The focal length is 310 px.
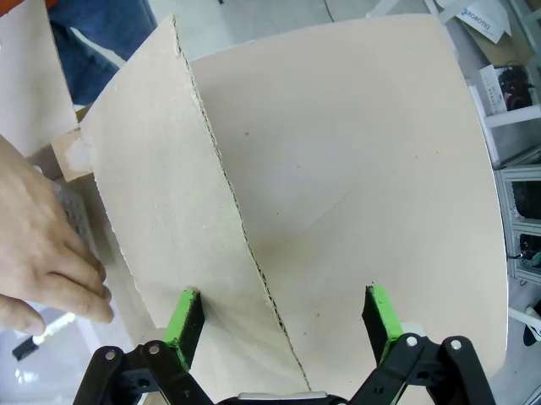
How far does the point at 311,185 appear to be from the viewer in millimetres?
314

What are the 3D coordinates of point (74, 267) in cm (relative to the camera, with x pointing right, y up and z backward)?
(-14.1, -4.1, -18.7)

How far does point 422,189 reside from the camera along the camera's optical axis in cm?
33.1

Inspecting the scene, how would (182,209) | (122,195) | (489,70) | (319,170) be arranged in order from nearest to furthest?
(182,209) < (122,195) < (319,170) < (489,70)

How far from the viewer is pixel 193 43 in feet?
3.541

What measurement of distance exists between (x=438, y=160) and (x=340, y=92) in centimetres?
14.6

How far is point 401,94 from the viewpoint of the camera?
321 millimetres

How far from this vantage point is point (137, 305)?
0.979 ft

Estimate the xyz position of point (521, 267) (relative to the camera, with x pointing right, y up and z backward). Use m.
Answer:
(1.292, -0.293, -1.194)

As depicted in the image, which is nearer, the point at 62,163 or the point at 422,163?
the point at 62,163

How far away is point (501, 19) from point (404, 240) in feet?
5.337

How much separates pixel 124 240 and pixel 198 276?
0.075m

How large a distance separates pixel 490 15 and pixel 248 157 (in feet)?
5.347

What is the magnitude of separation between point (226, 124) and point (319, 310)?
222 mm

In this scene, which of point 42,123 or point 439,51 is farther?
point 439,51

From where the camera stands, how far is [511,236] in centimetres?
120.9

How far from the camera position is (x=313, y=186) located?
31.5cm

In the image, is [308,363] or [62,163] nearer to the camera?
[62,163]

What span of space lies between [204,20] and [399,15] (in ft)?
3.374

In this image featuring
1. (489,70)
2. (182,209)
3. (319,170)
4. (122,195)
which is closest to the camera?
(182,209)

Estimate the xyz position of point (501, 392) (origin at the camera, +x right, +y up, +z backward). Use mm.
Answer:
(1552, -1231, -1370)

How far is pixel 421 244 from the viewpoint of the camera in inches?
13.20

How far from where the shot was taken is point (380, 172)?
1.059 feet
